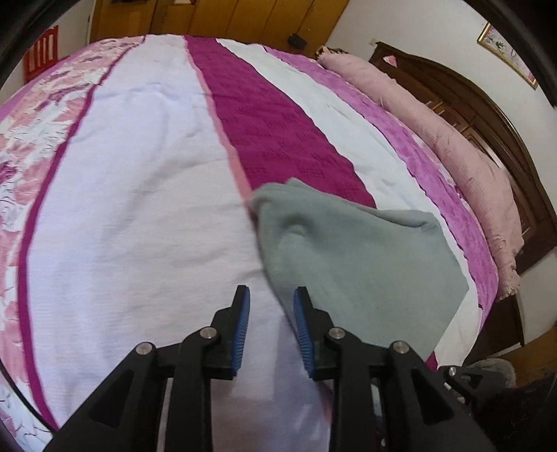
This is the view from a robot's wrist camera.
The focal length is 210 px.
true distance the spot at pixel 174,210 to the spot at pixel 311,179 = 7 inches
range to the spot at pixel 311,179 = 10 inches
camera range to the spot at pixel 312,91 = 20 inches
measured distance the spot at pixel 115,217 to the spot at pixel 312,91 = 24 inches
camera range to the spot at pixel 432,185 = 20 inches
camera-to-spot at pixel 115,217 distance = 6 inches
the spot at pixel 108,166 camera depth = 6 inches
